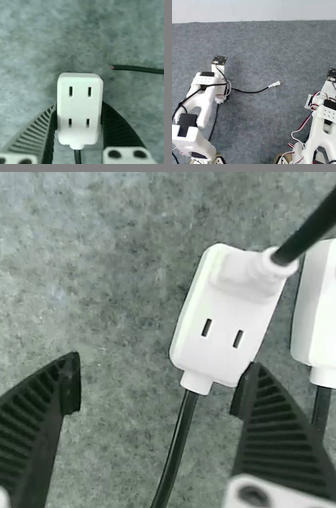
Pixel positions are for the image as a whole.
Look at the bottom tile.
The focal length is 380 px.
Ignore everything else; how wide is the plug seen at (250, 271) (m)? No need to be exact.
Approximately 0.03 m.

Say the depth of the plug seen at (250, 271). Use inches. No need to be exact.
Somewhere near 5 in.

